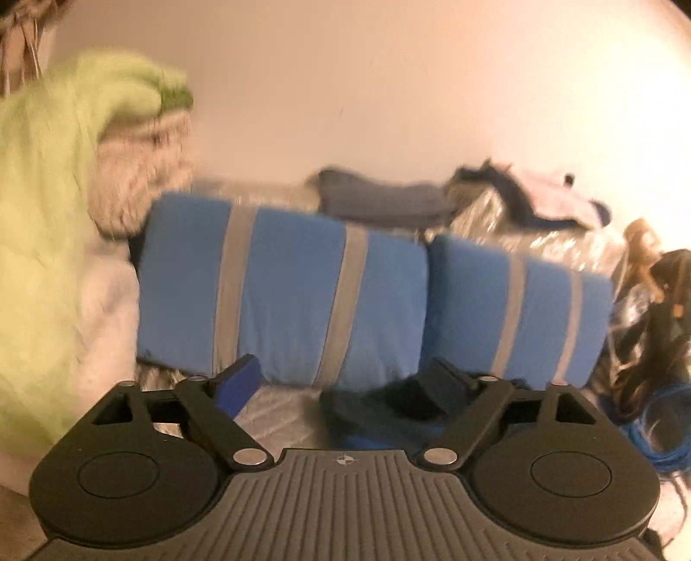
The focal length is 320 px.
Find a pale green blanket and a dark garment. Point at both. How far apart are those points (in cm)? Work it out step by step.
Pale green blanket: pixel (133, 86), depth ≈ 33.4 cm
Dark garment: pixel (353, 197), depth ≈ 68.7 cm
Difference across the image ≈ 36.5 cm
Depth difference = 68.7 - 33.4 = 35.3 cm
Straight-line distance = √(difference across the image² + depth difference²) = √(36.5² + 35.3²) = 50.8 cm
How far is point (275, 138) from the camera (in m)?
0.727
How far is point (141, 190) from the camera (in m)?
0.451
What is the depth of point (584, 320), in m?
0.635
